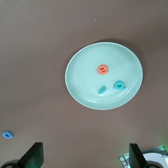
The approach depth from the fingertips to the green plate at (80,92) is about 26.3 centimetres.
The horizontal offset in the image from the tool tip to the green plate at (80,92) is 3.3 centimetres to the left.
